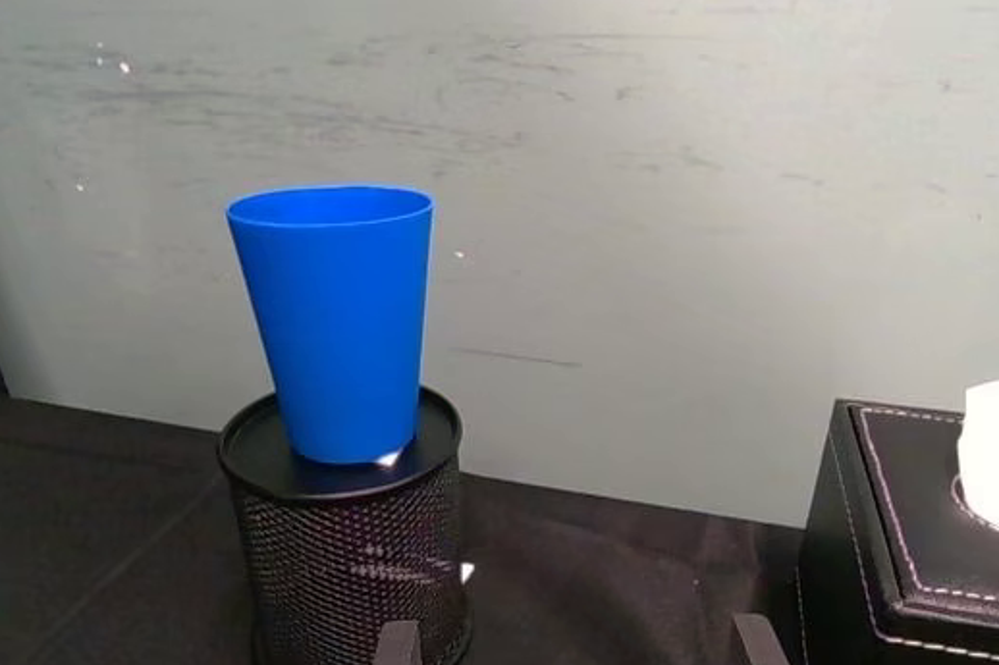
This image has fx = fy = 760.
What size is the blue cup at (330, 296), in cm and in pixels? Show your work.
Actual size: about 9.3 cm
Edges: (330, 187), (330, 461)
Size in pixels = 461 - 187 = 274 px
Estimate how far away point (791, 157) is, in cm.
54.0
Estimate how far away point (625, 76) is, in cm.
55.0
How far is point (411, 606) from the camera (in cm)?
26.2
